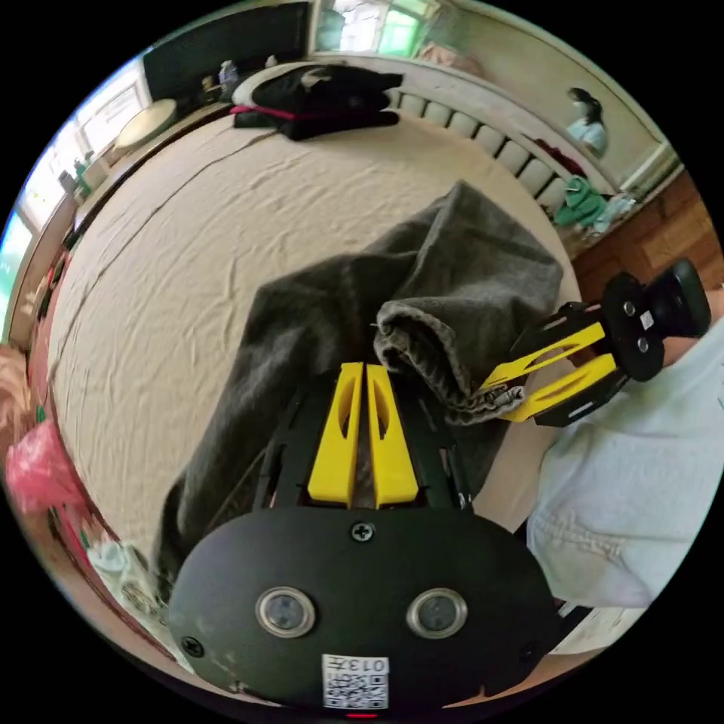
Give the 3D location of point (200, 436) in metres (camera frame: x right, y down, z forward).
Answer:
(-0.233, 0.096, 0.236)

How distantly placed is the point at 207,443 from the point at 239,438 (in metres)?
0.041

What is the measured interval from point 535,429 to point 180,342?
2.002 ft

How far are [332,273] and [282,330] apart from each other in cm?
8.4

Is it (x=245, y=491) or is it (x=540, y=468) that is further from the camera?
(x=540, y=468)

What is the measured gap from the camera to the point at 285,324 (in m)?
0.221

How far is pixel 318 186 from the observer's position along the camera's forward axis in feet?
1.107

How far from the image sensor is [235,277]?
28.2 cm

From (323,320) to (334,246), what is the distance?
0.172m

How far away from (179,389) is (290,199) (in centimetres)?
39.0

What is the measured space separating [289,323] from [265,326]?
0.028 m

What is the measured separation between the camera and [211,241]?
0.937 feet

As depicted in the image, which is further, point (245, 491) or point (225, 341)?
point (225, 341)

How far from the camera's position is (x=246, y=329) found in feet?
0.726

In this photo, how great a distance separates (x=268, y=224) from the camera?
0.306 m

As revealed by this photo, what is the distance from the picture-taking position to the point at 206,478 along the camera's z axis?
17.2 centimetres

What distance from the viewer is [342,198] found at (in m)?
0.338

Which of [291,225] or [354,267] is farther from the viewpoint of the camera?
[291,225]

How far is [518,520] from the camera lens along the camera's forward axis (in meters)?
0.267

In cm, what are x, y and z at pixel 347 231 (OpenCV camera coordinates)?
(-3.3, -23.3, 32.3)

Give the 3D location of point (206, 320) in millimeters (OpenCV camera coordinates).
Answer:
(-243, -72, 264)
